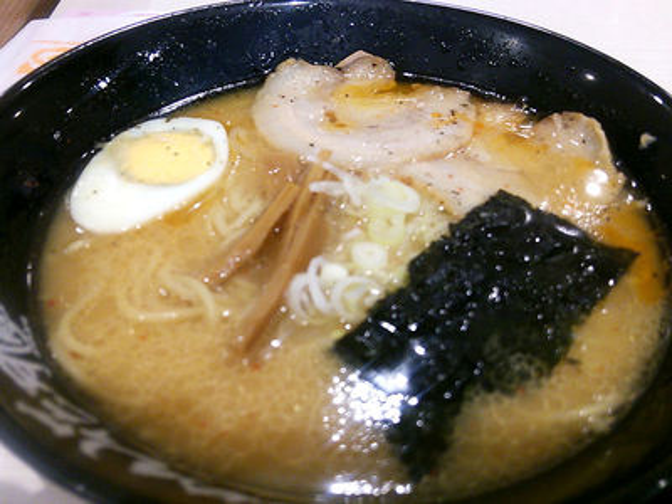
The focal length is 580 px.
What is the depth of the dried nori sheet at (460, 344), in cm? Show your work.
Edge pixels: (398, 458), (632, 250)
True span ≈ 8.1 cm
Span in the image = √((632 - 398)² + (458 - 250)²) = 313 px
Depth = focal length × true span / span in the image = 580 × 8.1 / 313 = 15.0 cm
